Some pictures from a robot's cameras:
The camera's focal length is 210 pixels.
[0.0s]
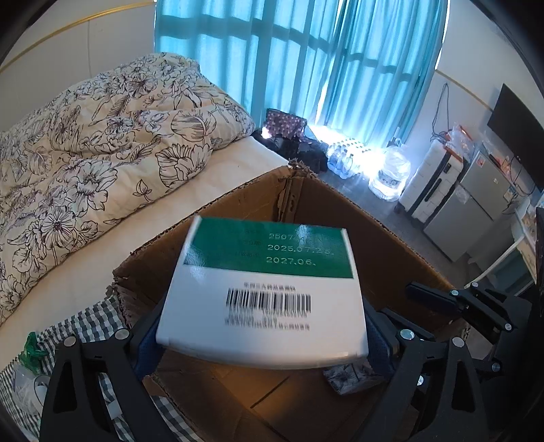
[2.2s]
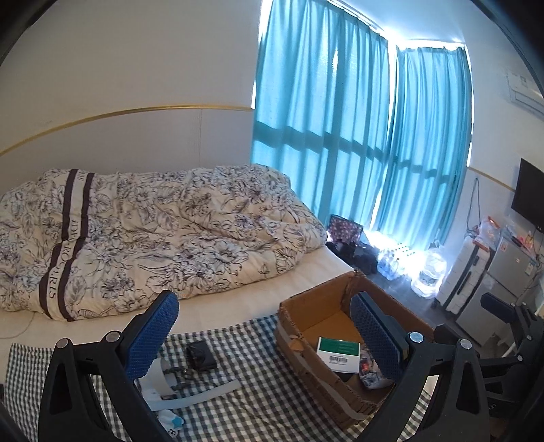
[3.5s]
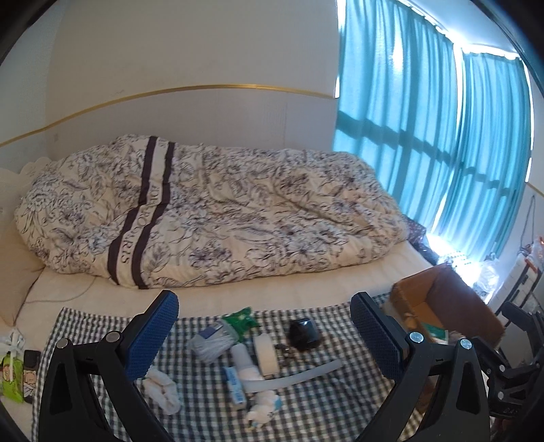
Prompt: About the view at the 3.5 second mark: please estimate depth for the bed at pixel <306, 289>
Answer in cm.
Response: 53.5

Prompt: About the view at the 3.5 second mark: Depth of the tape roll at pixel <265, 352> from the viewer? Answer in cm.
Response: 31.0

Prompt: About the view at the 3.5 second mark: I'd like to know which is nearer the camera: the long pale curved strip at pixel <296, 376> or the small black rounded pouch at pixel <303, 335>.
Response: long pale curved strip

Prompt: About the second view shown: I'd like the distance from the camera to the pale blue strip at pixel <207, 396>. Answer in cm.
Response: 30.8

